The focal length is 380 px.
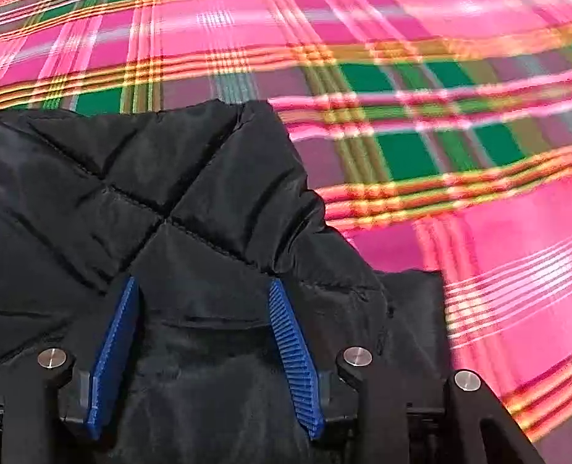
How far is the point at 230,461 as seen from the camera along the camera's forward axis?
87 mm

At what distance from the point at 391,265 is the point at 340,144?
3.06 inches

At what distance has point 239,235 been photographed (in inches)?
5.33

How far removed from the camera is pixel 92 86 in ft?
0.765

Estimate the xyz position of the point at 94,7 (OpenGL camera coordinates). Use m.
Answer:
(-0.192, 0.235, -0.308)

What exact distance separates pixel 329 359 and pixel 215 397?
1.51 inches

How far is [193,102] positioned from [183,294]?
15.2 centimetres

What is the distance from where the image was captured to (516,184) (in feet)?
0.679

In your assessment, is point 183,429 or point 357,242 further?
point 357,242

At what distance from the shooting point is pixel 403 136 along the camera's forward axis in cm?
22.3

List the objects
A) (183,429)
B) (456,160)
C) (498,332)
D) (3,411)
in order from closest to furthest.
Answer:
1. (3,411)
2. (183,429)
3. (498,332)
4. (456,160)

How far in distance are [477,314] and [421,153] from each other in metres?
0.100

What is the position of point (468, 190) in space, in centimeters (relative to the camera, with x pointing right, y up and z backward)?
(10.9, 2.1, -20.4)

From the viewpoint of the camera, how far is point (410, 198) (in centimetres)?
20.0

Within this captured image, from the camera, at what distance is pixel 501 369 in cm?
15.2

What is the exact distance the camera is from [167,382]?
99mm

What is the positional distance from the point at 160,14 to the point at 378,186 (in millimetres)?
257

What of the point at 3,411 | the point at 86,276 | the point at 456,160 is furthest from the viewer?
the point at 456,160

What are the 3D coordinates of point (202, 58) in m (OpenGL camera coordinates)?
(-0.059, 0.129, -0.255)

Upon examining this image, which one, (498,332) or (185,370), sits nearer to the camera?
(185,370)

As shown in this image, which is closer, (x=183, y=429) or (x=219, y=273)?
(x=183, y=429)

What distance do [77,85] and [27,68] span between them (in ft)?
0.242

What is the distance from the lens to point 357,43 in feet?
0.905
